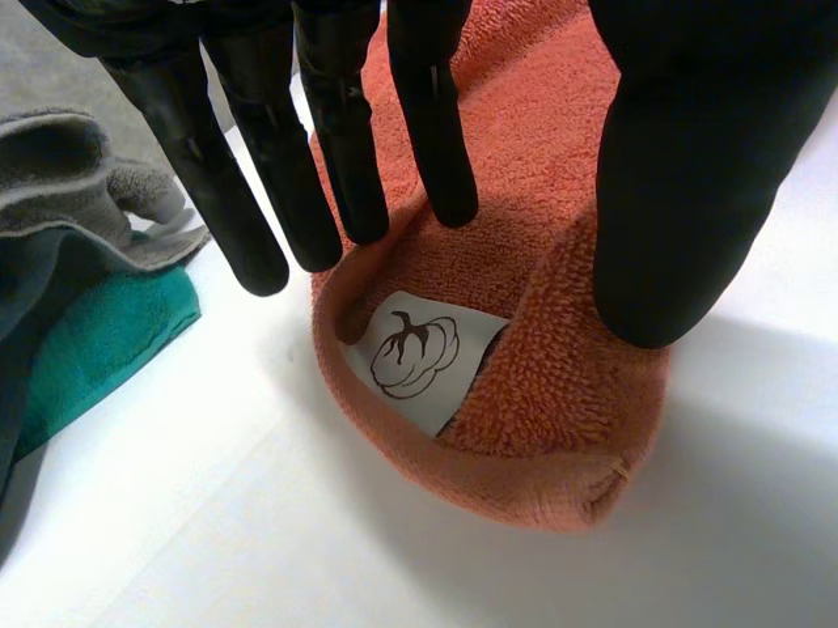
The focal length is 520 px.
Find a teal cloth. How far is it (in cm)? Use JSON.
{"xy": [118, 326], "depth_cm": 25.8}
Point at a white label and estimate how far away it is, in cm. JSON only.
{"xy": [420, 363], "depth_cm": 14.3}
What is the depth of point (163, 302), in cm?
26.6
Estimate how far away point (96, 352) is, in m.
0.25
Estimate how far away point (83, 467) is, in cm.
20.5
